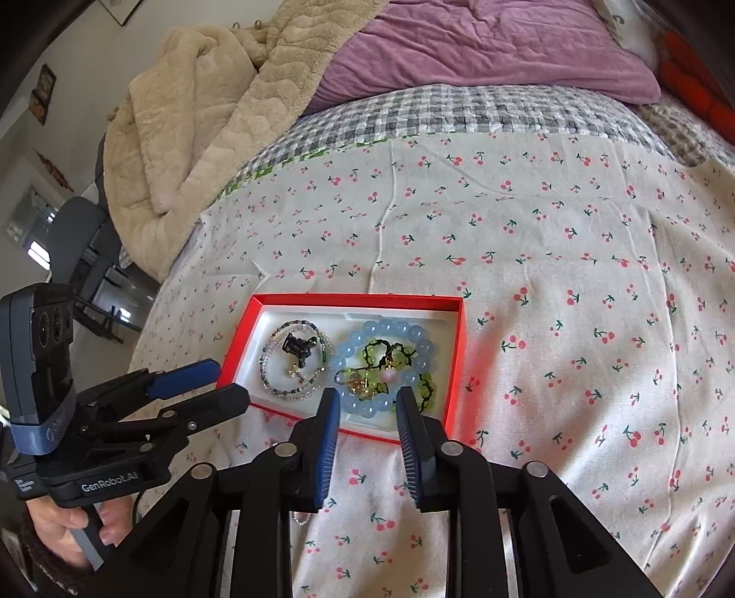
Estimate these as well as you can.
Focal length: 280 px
Between the surface at <538, 261> and the surface at <247, 232>, the one lying at greater depth is the surface at <247, 232>.
The surface at <306, 97> sits 42.1 centimetres from the camera.
Looking at the surface at <288, 298> and the surface at <581, 434>, what sits nearer the lens is the surface at <581, 434>.
